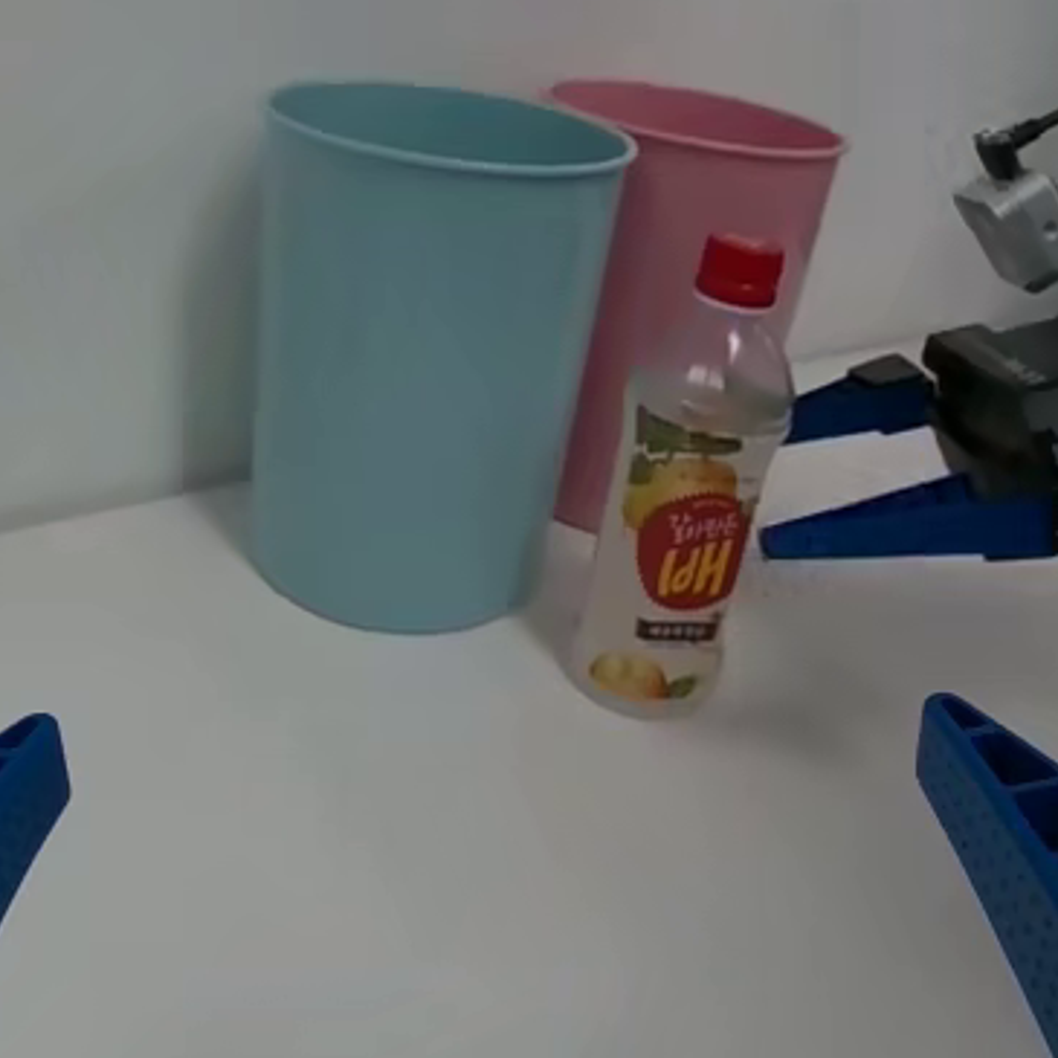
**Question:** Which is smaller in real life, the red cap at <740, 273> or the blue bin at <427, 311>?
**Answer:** The red cap.

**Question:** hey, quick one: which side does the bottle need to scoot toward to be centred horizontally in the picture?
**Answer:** Left.

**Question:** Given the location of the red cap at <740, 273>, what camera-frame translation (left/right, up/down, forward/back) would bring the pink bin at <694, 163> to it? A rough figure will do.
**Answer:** Right by 0 centimeters, then down by 6 centimeters, then back by 10 centimeters.

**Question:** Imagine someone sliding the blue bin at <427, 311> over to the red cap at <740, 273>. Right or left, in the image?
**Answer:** Right.

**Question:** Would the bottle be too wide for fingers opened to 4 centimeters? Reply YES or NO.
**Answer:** YES.

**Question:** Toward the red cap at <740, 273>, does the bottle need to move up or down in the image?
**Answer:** Up.

